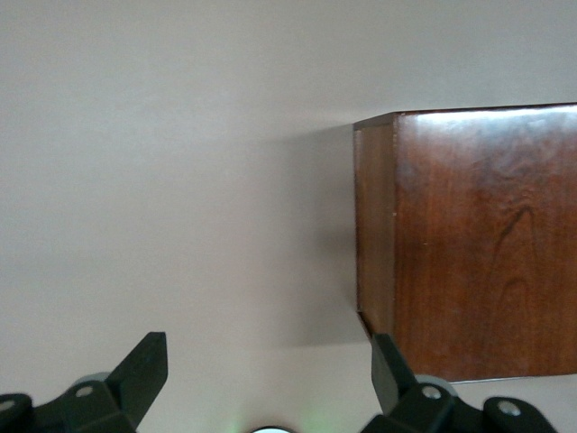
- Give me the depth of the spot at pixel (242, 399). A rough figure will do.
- roughly 0.68 meters
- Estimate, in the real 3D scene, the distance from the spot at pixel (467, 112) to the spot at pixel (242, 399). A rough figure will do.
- roughly 0.63 meters
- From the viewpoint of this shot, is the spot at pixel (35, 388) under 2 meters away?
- yep
